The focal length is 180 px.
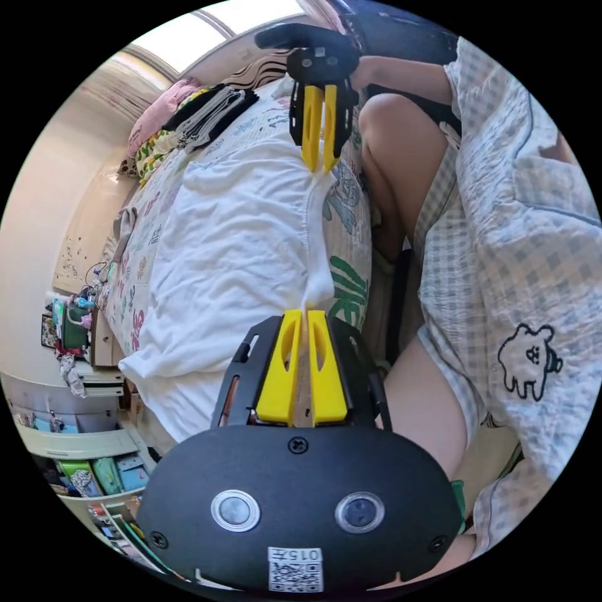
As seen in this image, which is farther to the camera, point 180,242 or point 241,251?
point 180,242

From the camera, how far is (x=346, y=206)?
0.245m

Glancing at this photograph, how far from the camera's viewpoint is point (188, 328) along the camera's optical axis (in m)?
0.214

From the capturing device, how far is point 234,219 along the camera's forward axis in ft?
0.724

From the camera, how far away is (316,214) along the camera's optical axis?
0.650ft

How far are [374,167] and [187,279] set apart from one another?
1.360 feet

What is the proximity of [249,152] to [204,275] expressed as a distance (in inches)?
10.09

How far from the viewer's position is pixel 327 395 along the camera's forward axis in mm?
67

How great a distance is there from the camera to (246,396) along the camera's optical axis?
6.5 cm

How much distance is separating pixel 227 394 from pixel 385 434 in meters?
0.065

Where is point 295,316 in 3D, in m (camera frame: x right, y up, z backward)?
(-0.006, -0.007, -0.115)

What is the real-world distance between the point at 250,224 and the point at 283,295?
10.7 cm

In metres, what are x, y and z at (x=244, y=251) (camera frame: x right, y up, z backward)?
(-0.071, 0.066, -0.199)

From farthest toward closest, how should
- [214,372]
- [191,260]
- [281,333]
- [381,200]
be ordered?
1. [381,200]
2. [191,260]
3. [214,372]
4. [281,333]

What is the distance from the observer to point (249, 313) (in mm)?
180

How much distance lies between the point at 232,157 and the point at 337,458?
0.451 meters

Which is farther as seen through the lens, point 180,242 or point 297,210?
point 180,242

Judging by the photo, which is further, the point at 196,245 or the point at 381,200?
the point at 381,200

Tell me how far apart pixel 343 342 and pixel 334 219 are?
194mm

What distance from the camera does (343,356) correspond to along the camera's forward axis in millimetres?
84

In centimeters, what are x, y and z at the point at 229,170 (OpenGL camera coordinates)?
(-14.9, 27.0, -26.9)

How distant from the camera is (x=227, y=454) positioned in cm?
4.1

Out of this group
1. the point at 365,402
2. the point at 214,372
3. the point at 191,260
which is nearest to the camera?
the point at 365,402
